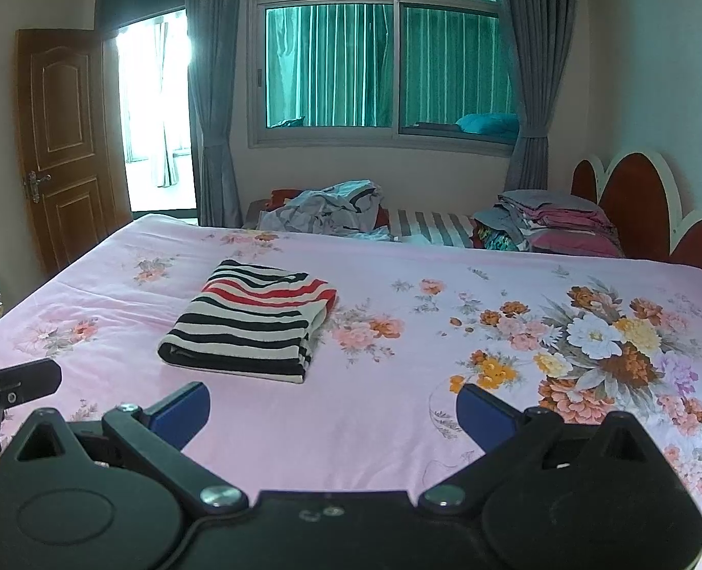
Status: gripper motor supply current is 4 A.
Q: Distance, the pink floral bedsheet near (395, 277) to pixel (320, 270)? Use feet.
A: 0.5 ft.
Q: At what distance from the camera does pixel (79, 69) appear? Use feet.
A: 5.8 ft.
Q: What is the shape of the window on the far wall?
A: The window is rectangular.
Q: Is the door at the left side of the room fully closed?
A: No, the door is standing open.
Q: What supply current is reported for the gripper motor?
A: The reported gripper motor supply current is 4 A.
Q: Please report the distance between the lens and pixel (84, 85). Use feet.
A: 6.1 ft.
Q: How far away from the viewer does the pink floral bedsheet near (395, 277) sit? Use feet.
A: 2.6 ft.
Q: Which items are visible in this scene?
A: Bed, folded striped cloth, door, window, curtains, piled fabrics, gripper
